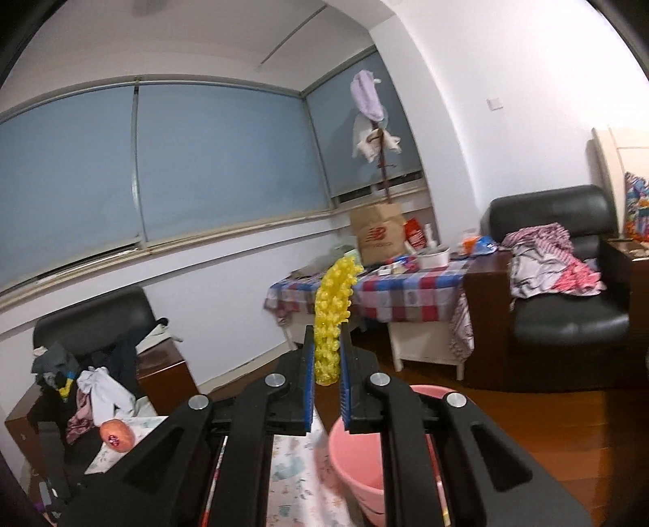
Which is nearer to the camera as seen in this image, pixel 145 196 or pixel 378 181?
pixel 145 196

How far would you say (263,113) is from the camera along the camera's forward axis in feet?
5.716

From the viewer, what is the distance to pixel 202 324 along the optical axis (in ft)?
4.595

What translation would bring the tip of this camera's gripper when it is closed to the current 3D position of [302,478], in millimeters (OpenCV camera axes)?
(-34, 261, 128)

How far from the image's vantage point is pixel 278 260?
72.05 inches

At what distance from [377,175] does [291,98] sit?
3.780 ft

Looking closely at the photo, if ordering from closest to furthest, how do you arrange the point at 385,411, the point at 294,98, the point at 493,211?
the point at 385,411
the point at 493,211
the point at 294,98

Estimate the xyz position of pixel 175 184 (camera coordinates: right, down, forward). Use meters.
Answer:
(-0.930, -0.512, 1.282)

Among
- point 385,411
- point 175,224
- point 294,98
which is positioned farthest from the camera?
point 294,98

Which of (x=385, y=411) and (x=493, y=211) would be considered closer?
(x=385, y=411)

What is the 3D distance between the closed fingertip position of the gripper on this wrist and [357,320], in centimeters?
173.9

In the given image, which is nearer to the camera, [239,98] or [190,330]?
[190,330]

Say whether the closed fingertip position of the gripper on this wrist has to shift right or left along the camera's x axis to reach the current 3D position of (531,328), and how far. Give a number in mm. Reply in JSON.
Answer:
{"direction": "right", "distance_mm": 721}

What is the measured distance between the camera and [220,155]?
1.495 meters

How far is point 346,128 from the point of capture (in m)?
1.871

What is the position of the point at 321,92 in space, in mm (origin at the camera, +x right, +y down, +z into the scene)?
(-36, -1621, 1907)

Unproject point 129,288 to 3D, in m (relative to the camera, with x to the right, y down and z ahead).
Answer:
(-1.043, 0.111, 1.023)

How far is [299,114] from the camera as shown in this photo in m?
2.017

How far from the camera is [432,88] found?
1167mm

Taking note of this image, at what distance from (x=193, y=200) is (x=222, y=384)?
1203 mm

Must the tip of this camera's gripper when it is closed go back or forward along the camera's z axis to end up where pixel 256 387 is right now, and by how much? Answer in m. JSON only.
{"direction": "back", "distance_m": 0.056}

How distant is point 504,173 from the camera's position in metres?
1.130

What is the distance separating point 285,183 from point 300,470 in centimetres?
189.6

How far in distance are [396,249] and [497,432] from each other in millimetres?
1465

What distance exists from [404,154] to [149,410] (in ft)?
6.660

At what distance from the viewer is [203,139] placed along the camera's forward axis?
55.13 inches

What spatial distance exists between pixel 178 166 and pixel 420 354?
177.5 cm
